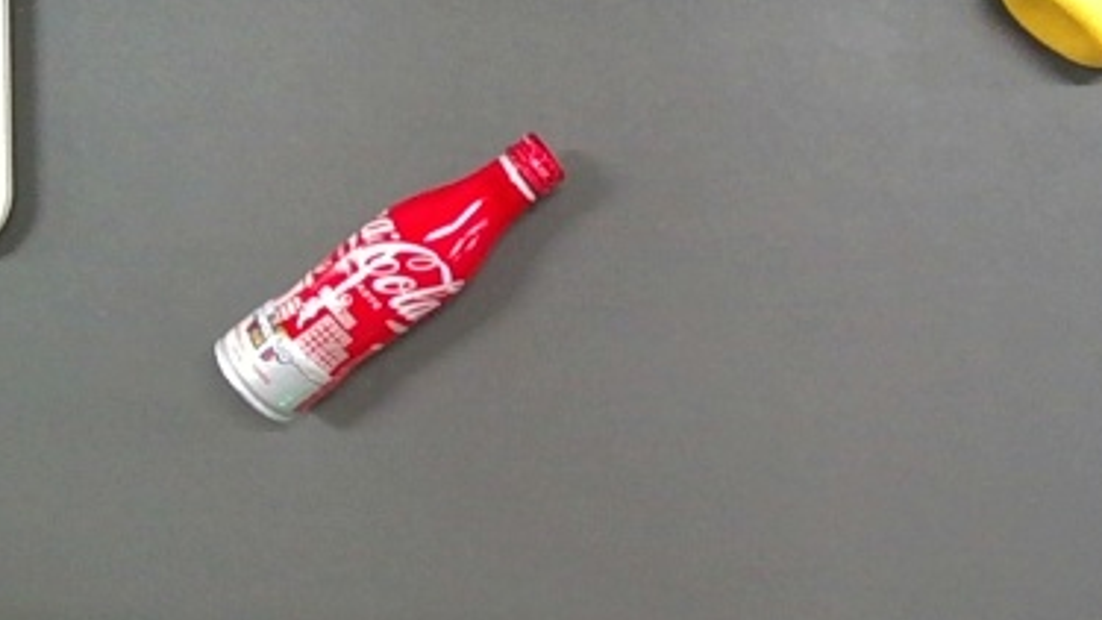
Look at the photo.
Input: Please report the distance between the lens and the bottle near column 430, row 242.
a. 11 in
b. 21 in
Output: b.
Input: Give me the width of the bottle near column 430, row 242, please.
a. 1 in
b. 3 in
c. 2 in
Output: c.
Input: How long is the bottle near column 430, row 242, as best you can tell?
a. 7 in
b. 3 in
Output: a.
